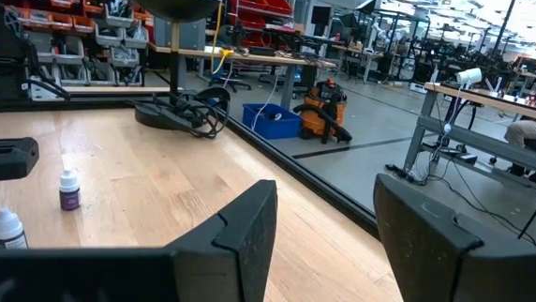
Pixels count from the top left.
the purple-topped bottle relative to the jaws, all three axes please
Left: 25.9 cm / down: 11.7 cm / forward: 19.0 cm.
